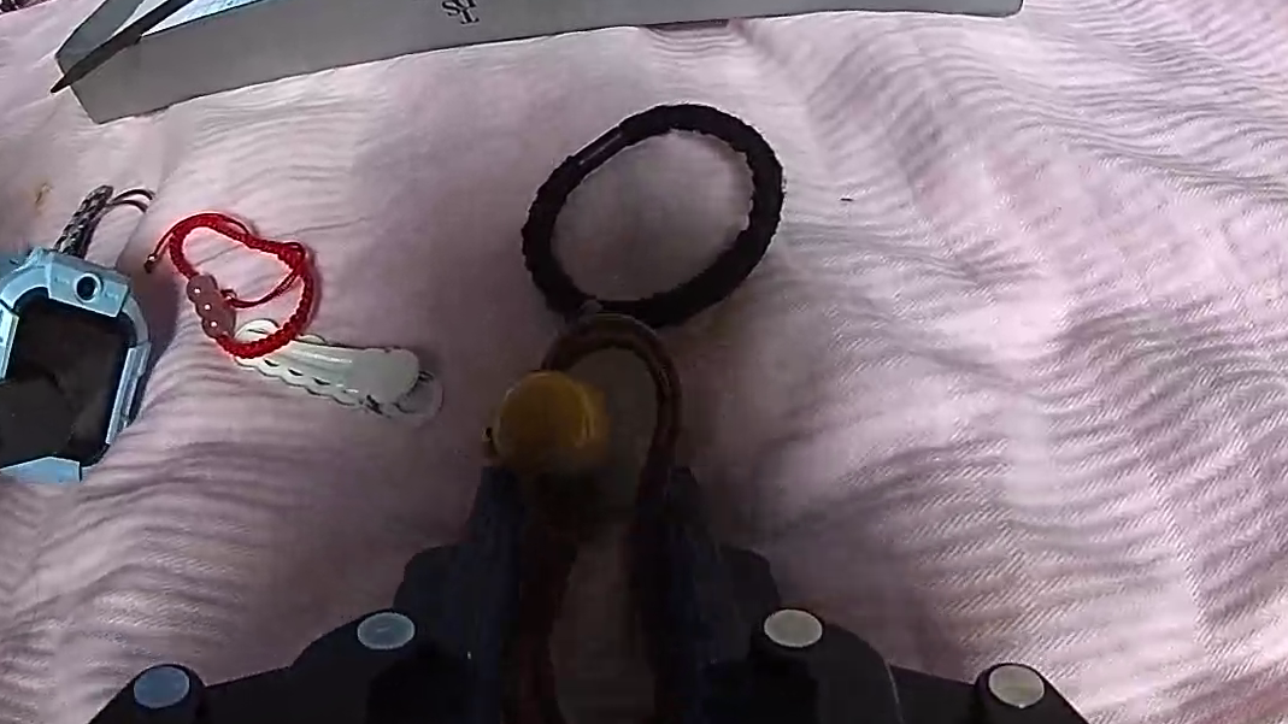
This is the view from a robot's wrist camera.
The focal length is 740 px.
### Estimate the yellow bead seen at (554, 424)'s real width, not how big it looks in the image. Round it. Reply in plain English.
The real width of the yellow bead seen at (554, 424) is roughly 2 cm.

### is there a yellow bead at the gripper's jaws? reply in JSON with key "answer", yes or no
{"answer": "yes"}

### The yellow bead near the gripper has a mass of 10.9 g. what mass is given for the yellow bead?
The yellow bead's mass is 10.9 g.

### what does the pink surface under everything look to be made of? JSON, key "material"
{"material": "fabric"}

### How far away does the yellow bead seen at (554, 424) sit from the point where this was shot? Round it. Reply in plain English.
Along the camera's viewing axis, the yellow bead seen at (554, 424) is 11 cm out.

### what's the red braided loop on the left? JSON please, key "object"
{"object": "bracelet"}

